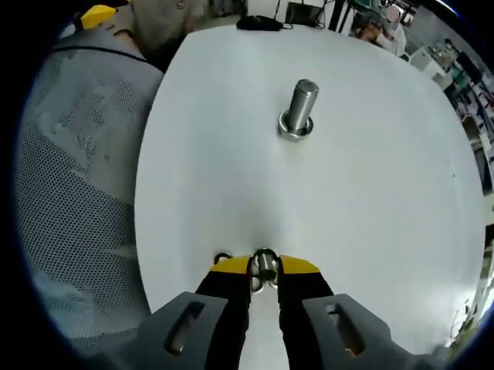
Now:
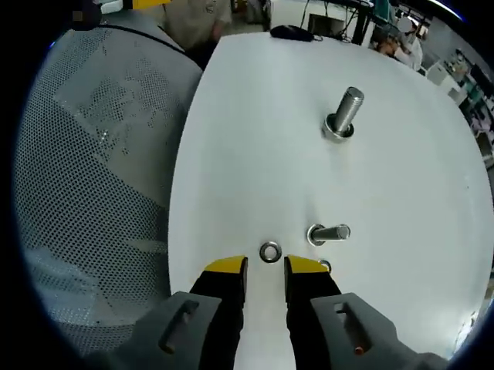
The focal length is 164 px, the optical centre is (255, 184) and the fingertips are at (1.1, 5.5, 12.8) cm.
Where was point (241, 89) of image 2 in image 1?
[199, 90]
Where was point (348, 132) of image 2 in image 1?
[307, 128]
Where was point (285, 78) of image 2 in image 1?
[245, 73]
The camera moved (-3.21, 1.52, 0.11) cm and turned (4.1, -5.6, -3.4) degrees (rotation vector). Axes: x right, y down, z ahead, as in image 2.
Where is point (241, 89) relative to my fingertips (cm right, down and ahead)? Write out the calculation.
In image 1: (199, 90)
Lens distortion: too large to triangulate
Depth ≈ 20.9 cm
Right of the camera ≈ -2.0 cm
Down from the camera ≈ -13.9 cm
From the fingertips = (right, down, depth) - fingertips = (-2.0, -13.9, 20.9) - (1.1, 5.5, 12.8) = (-3.1, -19.4, 8.1) cm
If I closed now, would that point be between the fingertips? no
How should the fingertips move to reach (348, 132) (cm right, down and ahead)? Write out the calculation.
In image 1: (307, 128)
Lens distortion: too large to triangulate
Depth ≈ 15.3 cm
Right of the camera ≈ 10.2 cm
Down from the camera ≈ -5.8 cm
From the fingertips = (right, down, depth) - fingertips = (10.2, -5.8, 15.3) - (1.1, 5.5, 12.8) = (9.1, -11.3, 2.5) cm
If I closed now, would that point be between the fingertips? no
